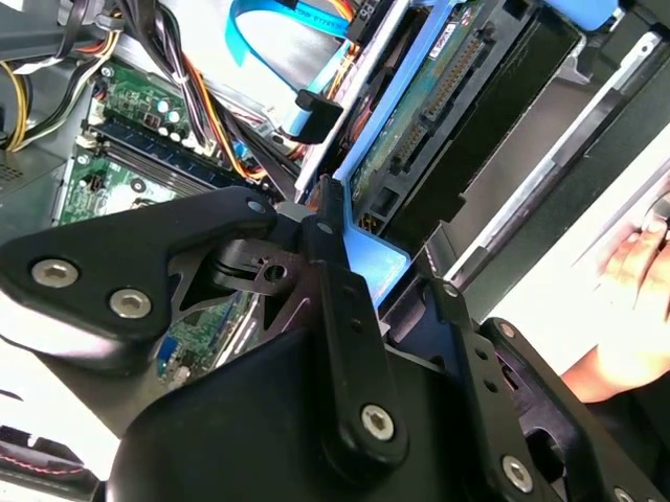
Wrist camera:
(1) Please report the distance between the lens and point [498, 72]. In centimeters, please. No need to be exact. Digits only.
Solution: 12
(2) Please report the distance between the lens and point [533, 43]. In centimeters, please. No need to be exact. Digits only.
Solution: 12
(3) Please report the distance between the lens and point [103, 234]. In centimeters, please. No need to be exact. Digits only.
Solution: 8
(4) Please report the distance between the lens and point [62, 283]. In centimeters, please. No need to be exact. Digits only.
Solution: 6
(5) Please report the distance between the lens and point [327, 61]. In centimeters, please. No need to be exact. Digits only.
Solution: 30
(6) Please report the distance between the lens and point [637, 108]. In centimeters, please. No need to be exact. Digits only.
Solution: 15
